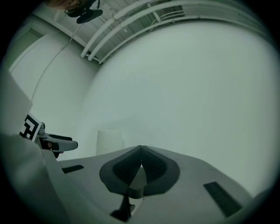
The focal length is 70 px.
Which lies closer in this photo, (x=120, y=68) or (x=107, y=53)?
(x=120, y=68)

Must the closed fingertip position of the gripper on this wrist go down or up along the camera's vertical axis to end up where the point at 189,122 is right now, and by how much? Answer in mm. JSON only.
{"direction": "up", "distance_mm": 27}

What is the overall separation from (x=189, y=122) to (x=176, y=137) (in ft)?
0.15

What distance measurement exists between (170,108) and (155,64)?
24.3 centimetres

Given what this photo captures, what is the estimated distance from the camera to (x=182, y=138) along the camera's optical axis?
0.14 metres

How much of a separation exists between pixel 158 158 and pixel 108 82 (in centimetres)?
60.3

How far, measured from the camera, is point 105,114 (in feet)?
1.12

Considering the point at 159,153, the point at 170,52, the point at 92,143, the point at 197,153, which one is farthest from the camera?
the point at 92,143

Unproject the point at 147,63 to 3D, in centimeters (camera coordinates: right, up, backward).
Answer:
(3.7, 26.5, -31.5)

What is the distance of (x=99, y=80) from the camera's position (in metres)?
0.74

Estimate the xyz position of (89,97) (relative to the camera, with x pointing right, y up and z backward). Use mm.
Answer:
(-660, 186, -713)

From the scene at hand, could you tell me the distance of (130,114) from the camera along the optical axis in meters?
0.25

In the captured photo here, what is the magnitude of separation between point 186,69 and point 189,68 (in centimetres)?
1.4

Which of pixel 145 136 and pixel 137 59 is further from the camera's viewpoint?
pixel 137 59

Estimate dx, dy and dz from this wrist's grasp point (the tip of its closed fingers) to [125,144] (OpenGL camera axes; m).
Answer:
(-0.045, -0.057, -0.103)

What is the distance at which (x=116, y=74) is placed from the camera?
19.02 inches

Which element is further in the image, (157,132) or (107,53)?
(107,53)

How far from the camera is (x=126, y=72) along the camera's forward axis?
0.40m

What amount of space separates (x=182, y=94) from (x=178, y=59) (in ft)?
0.62

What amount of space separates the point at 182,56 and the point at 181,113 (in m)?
0.28

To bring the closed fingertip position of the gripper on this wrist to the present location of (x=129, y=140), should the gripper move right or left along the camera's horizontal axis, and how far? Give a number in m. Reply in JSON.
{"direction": "left", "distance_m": 0.032}

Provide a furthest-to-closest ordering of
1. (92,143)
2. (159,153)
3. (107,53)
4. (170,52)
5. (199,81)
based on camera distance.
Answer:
1. (107,53)
2. (92,143)
3. (170,52)
4. (199,81)
5. (159,153)

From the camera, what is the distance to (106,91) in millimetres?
442

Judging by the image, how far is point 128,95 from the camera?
0.957ft

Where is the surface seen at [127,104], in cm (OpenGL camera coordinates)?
(-5.9, 3.4, -27.7)

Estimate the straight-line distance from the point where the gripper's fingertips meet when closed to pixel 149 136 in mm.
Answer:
83

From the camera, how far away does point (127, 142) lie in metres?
0.21
